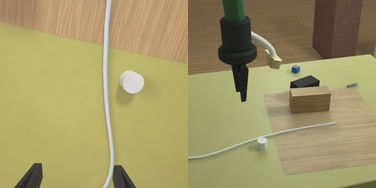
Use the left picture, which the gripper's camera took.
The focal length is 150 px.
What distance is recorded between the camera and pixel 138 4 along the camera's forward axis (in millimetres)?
169

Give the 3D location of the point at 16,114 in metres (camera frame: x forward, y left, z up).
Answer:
(0.201, 0.108, -0.028)

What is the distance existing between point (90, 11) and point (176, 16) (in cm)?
9.7

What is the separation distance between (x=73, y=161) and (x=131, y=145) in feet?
0.304

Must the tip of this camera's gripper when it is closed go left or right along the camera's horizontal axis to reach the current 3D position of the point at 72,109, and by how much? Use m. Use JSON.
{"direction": "left", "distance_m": 0.020}

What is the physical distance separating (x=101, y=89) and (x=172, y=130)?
0.396ft

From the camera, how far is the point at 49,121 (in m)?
0.208

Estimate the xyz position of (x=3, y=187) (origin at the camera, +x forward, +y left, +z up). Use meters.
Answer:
(0.240, 0.151, -0.155)

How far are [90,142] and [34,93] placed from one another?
10.7 cm

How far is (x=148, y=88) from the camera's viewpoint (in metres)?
0.201

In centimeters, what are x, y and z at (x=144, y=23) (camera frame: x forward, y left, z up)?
(17.5, -5.7, 8.1)

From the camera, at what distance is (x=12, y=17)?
0.538 ft

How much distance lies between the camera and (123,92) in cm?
20.0

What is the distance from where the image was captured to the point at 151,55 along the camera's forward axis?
0.613ft

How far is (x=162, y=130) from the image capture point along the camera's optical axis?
0.222 meters

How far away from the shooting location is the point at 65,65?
18.4 centimetres

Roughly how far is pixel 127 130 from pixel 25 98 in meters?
0.149

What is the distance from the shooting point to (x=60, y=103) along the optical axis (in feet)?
0.655

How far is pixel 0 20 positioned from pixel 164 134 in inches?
10.16

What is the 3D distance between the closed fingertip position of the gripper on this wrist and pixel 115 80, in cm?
12.8
